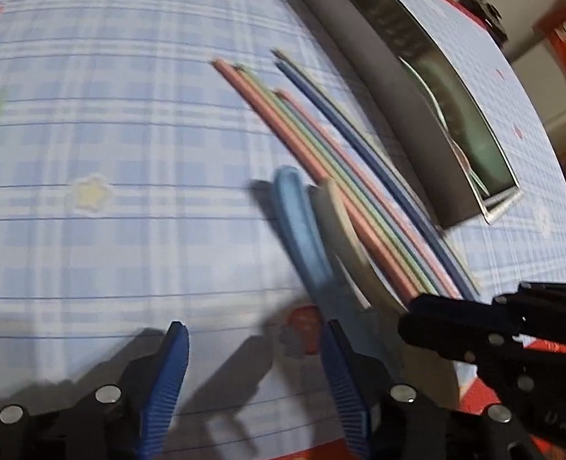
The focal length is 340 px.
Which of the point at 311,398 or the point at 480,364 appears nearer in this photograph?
the point at 480,364

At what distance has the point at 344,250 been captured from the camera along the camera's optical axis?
16.9 cm

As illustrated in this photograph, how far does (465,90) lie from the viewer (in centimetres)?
24.7

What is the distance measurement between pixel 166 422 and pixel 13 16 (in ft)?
0.82

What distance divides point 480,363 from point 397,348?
0.167 ft

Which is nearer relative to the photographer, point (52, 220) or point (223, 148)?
point (52, 220)

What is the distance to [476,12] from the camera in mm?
991

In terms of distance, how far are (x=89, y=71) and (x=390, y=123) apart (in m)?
0.20

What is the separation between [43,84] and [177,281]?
5.08 inches

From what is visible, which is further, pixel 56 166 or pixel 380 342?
pixel 380 342

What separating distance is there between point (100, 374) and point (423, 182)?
0.23 metres

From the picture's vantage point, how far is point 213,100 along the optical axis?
17.5 centimetres

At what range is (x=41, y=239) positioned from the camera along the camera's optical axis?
115 millimetres

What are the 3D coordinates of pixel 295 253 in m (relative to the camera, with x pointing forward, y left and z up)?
(0.163, -0.006, -0.011)

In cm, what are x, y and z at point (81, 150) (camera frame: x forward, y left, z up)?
(13.4, 9.2, 3.8)

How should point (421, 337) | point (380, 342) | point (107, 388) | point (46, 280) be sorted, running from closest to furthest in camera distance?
point (107, 388) → point (46, 280) → point (421, 337) → point (380, 342)

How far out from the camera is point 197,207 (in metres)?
0.15

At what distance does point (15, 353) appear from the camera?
96mm

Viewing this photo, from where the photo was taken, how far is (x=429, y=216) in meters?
0.21

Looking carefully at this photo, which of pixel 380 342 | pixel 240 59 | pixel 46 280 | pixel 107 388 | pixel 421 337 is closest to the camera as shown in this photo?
pixel 107 388

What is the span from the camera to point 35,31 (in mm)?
139

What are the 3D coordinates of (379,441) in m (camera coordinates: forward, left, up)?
(0.066, -0.024, -0.049)

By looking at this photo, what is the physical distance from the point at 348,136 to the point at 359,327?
11.9cm
